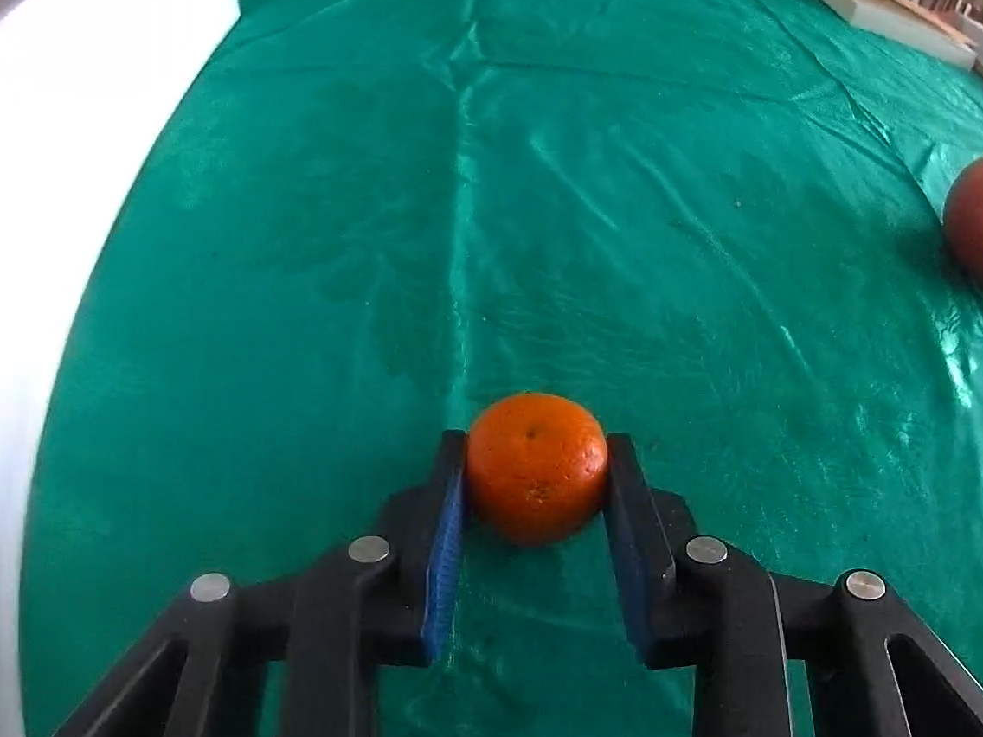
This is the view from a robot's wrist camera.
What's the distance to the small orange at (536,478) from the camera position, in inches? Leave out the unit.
4

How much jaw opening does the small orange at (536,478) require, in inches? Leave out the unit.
1

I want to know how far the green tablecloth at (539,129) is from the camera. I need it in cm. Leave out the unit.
21

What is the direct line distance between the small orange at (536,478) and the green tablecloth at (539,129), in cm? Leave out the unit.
15

